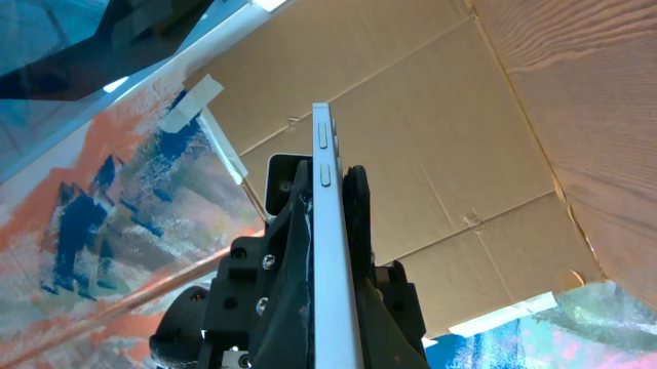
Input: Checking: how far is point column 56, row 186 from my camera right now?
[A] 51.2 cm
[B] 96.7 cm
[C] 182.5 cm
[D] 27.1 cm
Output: [B]
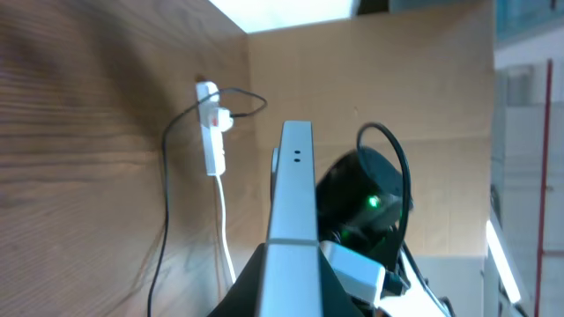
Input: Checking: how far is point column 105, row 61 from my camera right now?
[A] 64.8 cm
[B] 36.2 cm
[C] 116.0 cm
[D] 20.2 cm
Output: [B]
